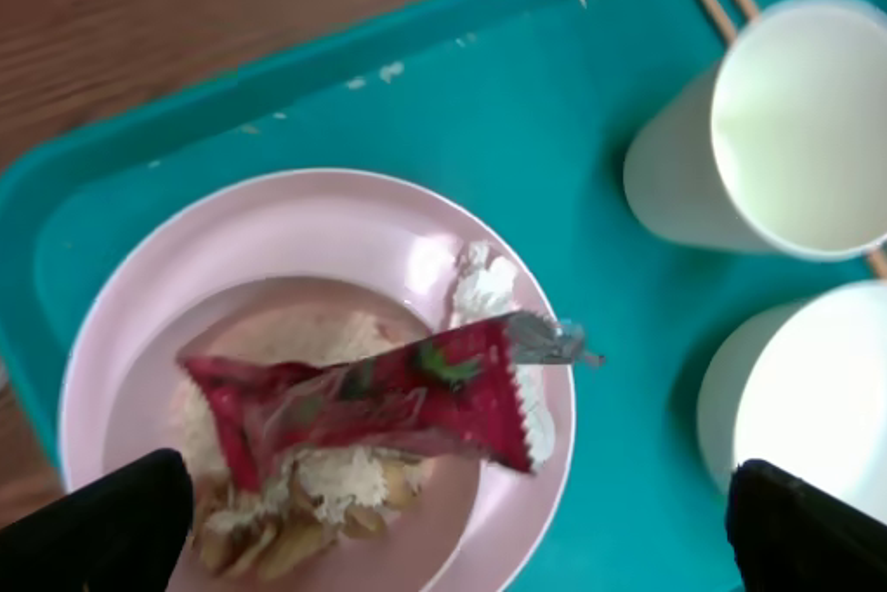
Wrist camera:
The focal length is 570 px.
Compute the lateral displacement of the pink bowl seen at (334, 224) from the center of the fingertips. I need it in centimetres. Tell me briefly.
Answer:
About 4.9 cm to the left, I think.
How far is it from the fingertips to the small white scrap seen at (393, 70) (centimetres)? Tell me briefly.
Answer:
The gap is 18.5 cm.
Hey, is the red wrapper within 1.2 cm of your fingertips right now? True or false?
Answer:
false
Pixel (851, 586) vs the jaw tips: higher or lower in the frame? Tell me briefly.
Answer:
In the frame, pixel (851, 586) appears lower than the jaw tips.
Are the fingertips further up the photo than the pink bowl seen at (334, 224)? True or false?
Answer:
False.
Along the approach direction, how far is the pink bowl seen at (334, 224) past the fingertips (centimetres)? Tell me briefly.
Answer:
13.4 cm along the approach axis.
